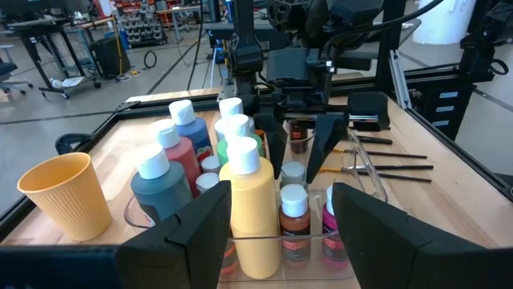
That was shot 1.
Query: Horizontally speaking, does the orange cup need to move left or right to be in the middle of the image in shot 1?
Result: right
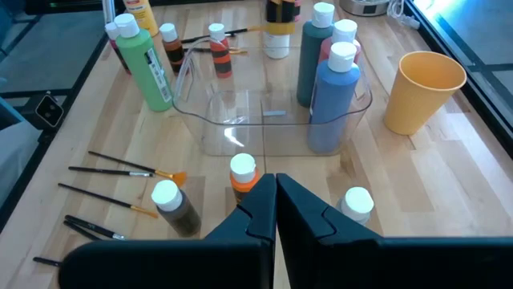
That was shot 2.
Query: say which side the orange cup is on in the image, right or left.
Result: right
